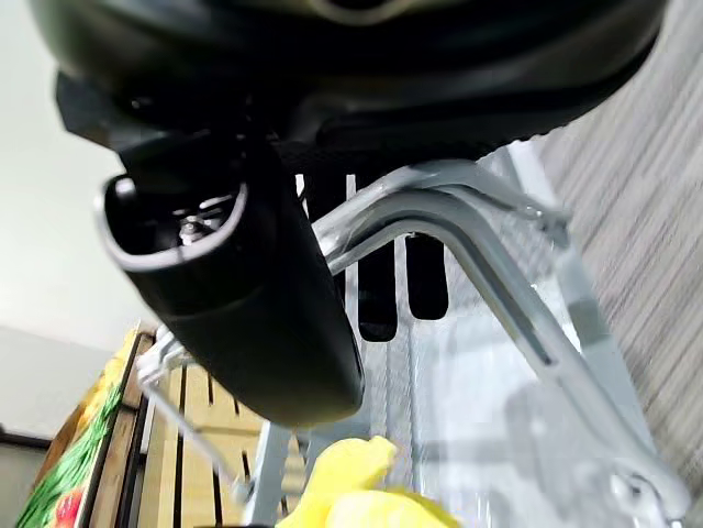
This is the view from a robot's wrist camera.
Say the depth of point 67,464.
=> 820 millimeters
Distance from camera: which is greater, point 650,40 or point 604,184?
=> point 604,184
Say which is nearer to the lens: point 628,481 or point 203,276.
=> point 203,276
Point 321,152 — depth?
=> 61 millimeters
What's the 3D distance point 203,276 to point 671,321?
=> 751 millimeters
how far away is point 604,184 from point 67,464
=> 1430 millimeters
